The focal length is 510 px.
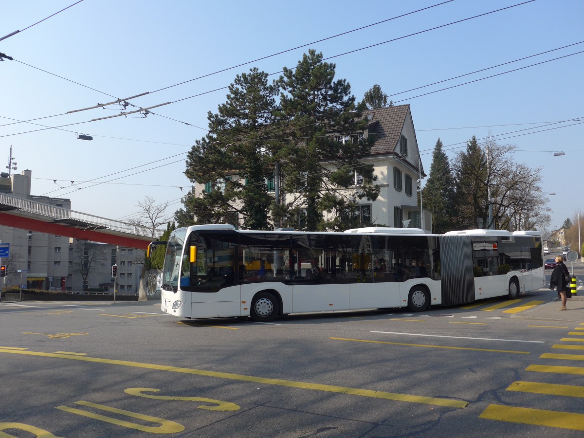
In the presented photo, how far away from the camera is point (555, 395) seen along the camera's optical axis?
6.37 meters

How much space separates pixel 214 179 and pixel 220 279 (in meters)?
19.8

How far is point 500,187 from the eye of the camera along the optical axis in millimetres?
49531

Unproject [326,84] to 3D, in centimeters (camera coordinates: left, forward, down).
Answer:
(-223, 3278, -864)

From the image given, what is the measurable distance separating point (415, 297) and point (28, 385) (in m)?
13.9

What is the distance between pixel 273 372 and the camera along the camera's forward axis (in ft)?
26.3

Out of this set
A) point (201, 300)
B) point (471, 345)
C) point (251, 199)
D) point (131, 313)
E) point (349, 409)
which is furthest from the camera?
point (251, 199)

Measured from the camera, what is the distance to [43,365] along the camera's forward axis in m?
8.92

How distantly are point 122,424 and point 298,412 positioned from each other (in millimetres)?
1916

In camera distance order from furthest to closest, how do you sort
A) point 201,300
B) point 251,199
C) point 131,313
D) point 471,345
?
point 251,199, point 131,313, point 201,300, point 471,345

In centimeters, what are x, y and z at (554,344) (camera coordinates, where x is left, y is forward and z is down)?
(-537, 1045, 257)

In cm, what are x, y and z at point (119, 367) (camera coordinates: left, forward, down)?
(289, 859, 249)

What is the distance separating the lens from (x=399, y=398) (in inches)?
250

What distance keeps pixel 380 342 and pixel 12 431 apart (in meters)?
7.42

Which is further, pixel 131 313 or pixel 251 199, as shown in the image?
pixel 251 199

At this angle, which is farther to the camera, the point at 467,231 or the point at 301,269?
the point at 467,231

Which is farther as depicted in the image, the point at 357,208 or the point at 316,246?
the point at 357,208

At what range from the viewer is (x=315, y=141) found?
1193 inches

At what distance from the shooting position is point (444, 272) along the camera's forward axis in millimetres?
19328

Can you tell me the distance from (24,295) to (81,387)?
41.9 meters

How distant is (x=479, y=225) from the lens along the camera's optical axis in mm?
42031

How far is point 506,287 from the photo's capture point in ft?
72.4

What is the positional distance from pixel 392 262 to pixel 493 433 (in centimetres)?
1311
